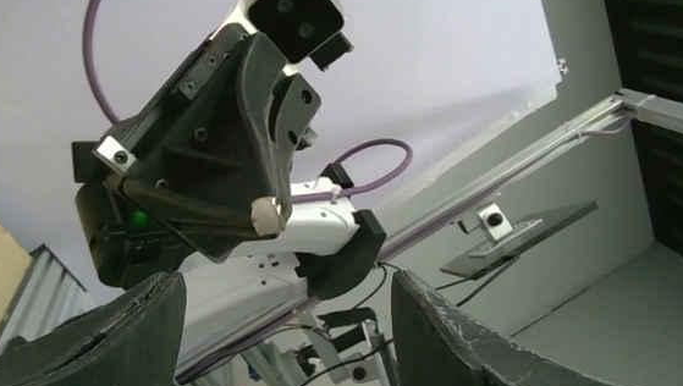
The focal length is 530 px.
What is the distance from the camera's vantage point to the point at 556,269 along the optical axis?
10.628 ft

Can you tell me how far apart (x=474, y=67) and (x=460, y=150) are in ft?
0.484

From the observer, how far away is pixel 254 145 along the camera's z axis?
200 mm

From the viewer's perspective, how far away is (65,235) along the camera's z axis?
756 millimetres

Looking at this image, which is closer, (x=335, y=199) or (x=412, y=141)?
(x=335, y=199)

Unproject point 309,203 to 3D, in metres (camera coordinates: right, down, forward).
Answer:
(-0.030, 0.009, 0.479)

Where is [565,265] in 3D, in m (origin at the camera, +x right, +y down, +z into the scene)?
(1.352, 0.441, 3.250)

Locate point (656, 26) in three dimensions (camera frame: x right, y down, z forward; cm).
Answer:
(143.4, -76.0, 245.1)

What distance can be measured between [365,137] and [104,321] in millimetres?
786

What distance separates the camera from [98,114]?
0.704 meters

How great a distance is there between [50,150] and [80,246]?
0.156 metres

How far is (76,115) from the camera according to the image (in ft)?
2.278

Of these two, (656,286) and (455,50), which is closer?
(455,50)

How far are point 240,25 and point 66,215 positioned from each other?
61.0 cm

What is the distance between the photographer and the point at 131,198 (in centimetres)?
22.4

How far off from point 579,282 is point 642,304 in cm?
35.5

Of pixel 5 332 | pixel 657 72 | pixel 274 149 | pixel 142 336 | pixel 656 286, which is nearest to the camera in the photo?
pixel 142 336

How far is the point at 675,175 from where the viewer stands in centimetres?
302.6

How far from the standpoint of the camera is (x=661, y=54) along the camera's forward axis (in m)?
2.505

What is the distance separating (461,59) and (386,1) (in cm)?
17.1

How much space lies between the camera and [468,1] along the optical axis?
0.846 metres

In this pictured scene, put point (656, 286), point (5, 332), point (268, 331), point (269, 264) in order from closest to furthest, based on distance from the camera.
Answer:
point (269, 264) < point (5, 332) < point (268, 331) < point (656, 286)

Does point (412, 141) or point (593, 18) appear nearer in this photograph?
point (412, 141)
